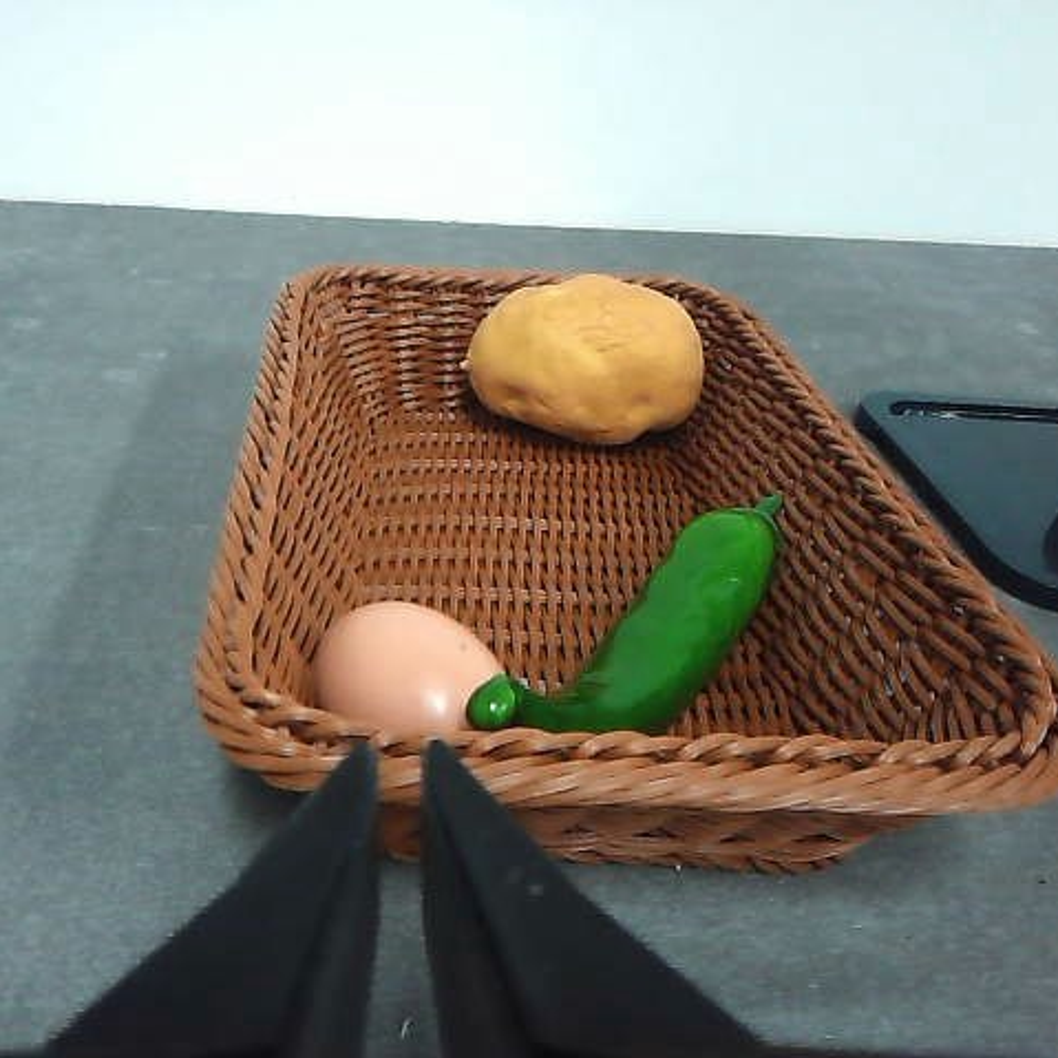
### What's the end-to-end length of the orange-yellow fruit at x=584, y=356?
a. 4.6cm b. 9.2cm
b. 9.2cm

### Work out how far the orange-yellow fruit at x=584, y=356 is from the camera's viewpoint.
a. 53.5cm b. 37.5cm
b. 37.5cm

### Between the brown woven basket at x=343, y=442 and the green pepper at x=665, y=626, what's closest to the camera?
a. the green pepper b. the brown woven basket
a. the green pepper

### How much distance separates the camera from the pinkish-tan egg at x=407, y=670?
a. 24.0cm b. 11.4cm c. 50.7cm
a. 24.0cm

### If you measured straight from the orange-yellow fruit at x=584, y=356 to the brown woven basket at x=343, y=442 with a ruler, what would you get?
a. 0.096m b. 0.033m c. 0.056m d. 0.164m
a. 0.096m

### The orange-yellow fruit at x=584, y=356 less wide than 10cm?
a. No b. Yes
b. Yes

